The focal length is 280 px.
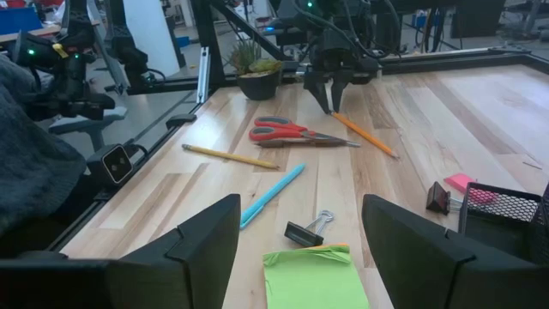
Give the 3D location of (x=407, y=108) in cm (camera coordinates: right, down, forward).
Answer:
(24.0, -8.5, 50.2)

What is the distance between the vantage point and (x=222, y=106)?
0.641m

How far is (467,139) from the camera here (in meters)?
0.388

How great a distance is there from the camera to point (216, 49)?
2.370ft

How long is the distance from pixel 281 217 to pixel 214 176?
13.4cm

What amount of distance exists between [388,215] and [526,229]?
25.2 cm

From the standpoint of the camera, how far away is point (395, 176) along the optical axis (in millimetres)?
341

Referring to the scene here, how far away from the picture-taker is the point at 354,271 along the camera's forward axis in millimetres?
225

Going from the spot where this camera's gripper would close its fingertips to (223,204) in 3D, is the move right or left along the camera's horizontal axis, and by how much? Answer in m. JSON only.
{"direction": "left", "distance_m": 0.028}

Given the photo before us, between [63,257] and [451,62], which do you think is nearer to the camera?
[63,257]

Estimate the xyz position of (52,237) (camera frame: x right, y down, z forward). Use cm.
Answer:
(-26.5, 9.8, 32.6)

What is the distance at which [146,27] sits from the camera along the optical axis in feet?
12.613

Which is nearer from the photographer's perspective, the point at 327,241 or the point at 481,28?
the point at 327,241

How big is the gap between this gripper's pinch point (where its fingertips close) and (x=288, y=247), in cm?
17.5

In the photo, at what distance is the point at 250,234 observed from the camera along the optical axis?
0.289m

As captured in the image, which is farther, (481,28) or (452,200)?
(481,28)

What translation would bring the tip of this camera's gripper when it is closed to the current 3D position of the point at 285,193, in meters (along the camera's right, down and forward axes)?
(0.001, 0.029, 0.231)

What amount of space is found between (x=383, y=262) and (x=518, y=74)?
2.325ft

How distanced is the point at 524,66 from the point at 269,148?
615mm

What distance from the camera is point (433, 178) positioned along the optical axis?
1.072 ft

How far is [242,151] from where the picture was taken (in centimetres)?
44.3

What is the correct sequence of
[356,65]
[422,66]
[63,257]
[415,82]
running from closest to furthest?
[63,257] < [356,65] < [415,82] < [422,66]

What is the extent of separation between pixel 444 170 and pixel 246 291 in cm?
27.2

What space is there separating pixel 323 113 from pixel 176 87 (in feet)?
1.566

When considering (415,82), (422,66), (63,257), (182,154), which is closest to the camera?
(63,257)

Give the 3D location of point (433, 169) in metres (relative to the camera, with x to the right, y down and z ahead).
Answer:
(0.197, 0.018, 0.342)

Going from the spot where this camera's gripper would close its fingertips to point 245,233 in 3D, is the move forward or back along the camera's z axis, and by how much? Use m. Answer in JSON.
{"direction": "forward", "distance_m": 0.182}
